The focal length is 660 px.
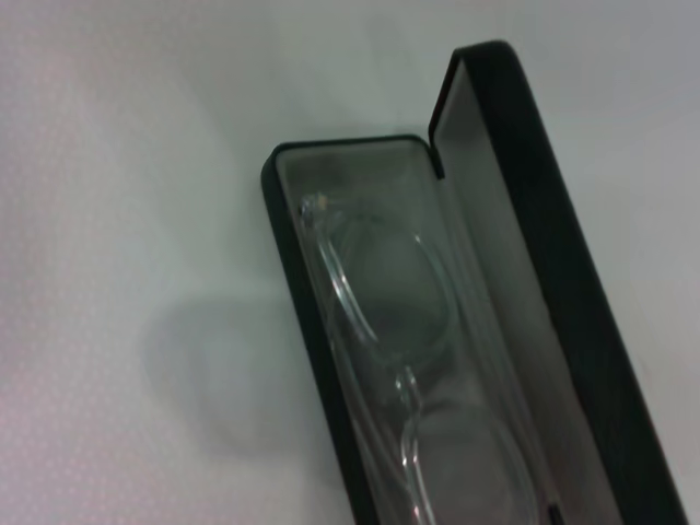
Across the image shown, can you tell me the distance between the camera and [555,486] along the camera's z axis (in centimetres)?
21.7

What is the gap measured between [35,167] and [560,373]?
0.544ft

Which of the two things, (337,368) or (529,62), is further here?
(529,62)

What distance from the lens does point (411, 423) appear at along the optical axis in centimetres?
21.4

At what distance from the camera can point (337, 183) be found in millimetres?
230

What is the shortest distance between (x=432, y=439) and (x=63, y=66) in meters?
0.169

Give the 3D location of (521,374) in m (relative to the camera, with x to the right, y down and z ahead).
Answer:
(0.054, 0.036, 0.218)

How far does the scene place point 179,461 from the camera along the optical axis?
0.195 metres

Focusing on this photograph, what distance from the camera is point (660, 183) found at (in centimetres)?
31.4

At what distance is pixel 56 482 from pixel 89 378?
0.029 metres

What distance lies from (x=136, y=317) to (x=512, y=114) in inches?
4.96

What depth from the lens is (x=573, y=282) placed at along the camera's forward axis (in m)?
0.178

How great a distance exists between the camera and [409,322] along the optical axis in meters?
0.225

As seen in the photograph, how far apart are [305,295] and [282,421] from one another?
0.041 metres

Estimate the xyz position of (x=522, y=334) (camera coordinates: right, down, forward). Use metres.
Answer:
(0.051, 0.022, 0.206)

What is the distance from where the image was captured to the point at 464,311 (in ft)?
0.770

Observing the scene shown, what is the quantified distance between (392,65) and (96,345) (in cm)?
15.6

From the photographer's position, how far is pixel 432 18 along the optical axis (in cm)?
28.6

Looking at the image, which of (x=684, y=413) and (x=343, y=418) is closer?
(x=343, y=418)

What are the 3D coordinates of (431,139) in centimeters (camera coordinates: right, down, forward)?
(2.7, -4.6, 24.4)

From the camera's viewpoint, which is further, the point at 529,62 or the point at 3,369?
the point at 529,62
